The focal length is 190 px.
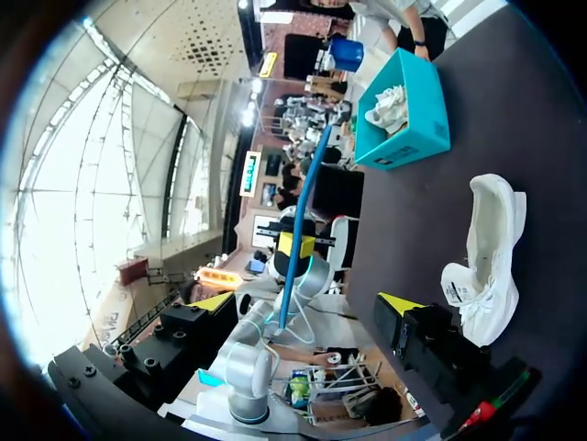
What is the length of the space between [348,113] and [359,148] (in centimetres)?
388.4

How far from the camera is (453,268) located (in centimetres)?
20.3

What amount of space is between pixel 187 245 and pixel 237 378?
23.047 feet

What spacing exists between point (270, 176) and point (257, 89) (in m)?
3.523

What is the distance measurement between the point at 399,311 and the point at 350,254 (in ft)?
4.788

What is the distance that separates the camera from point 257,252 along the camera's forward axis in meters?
3.329

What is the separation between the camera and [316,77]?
4.298m

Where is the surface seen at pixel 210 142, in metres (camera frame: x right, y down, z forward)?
(-3.464, -3.005, 5.904)

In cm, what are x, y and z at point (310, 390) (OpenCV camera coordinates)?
(4.1, 164.9, 142.9)

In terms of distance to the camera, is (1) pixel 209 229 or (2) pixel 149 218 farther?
(1) pixel 209 229

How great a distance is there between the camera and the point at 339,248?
1440 mm

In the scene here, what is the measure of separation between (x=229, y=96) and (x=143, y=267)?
20.752 feet

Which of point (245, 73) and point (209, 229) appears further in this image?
point (209, 229)

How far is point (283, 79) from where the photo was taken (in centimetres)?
508.1

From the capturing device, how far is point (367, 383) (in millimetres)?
1462

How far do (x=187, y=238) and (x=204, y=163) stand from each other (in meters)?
2.779

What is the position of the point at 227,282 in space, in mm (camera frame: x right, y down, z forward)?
(-2129, 1528, 4787)

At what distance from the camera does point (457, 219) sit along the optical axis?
339 mm

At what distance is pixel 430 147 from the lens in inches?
15.11

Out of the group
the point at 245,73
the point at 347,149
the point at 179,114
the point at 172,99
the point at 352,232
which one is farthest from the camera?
the point at 245,73

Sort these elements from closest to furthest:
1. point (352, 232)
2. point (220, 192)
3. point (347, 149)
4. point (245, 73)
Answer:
1. point (352, 232)
2. point (347, 149)
3. point (245, 73)
4. point (220, 192)

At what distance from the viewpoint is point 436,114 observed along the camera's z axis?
0.340 meters

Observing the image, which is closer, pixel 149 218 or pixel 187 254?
pixel 149 218
